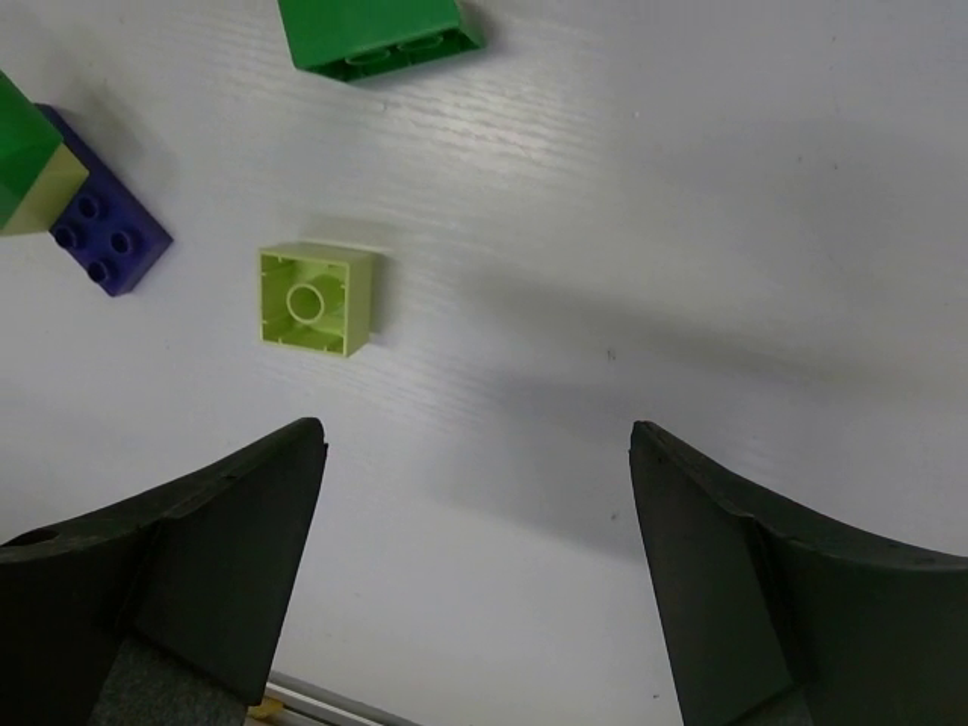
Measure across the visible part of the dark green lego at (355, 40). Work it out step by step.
Physical size ≈ 5.2 cm
Edge pixels: (288, 40), (481, 40)
Apparent size = 481 − 288 = 193 px
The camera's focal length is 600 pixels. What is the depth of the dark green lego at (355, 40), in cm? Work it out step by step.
Depth = focal length × physical size / apparent size = 600 × 5.2 / 193 = 16.2 cm
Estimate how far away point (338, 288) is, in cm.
19.8
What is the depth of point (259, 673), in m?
0.113
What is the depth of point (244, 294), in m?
0.217
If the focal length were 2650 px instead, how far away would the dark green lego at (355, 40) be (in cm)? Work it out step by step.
Depth = focal length × physical size / apparent size = 2650 × 5.2 / 193 = 71.4 cm
